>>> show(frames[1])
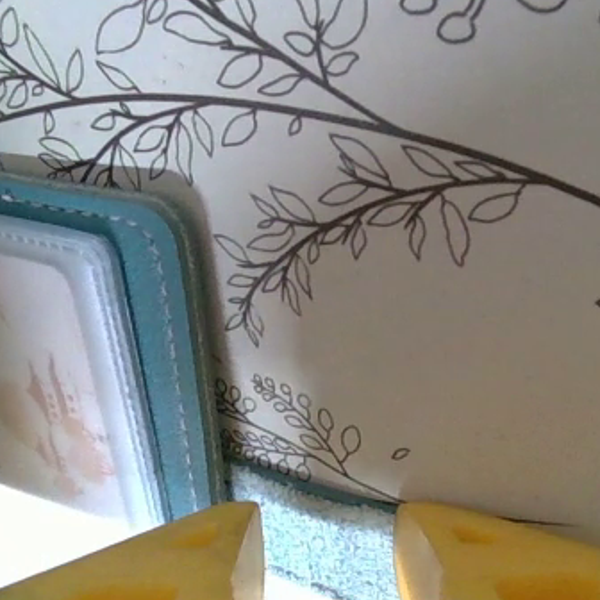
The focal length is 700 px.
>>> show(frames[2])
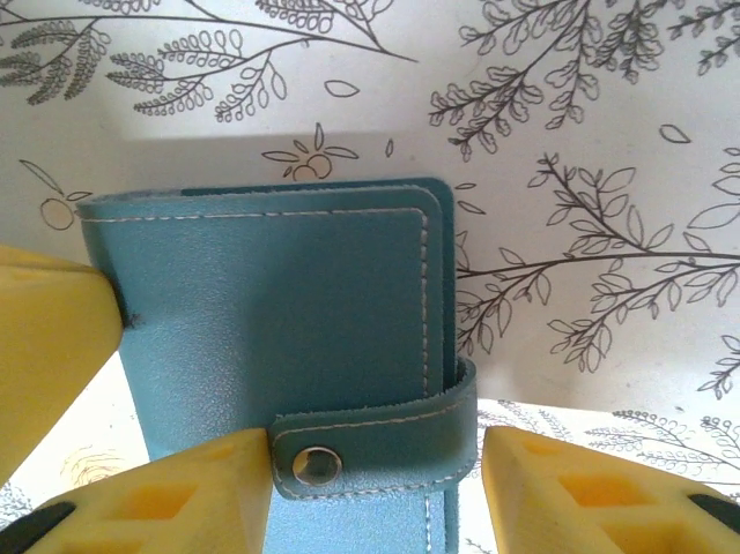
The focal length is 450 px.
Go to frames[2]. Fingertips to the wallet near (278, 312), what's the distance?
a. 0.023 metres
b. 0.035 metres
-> b
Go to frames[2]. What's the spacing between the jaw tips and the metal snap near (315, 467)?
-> 0.014 metres
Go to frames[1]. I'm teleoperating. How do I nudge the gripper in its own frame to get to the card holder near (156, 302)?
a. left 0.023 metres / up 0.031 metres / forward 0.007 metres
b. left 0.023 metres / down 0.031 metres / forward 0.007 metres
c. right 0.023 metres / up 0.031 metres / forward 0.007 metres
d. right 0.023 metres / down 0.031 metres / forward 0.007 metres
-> a
